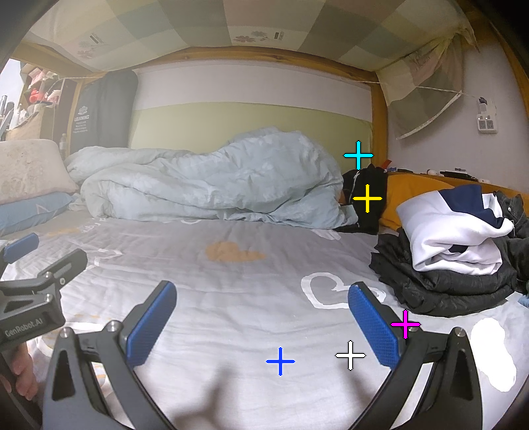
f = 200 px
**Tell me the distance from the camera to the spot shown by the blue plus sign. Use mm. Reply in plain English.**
Measured from the camera, the spot shown by the blue plus sign is 160 mm away.

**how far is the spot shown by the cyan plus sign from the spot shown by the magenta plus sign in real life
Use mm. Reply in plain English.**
The Euclidean distance from the spot shown by the magenta plus sign to the spot shown by the cyan plus sign measures 1186 mm.

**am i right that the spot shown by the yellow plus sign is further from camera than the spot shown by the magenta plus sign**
yep

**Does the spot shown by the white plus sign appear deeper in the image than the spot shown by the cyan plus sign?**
nope

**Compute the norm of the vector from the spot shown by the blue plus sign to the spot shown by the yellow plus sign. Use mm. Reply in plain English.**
From the spot shown by the blue plus sign to the spot shown by the yellow plus sign it is 771 mm.

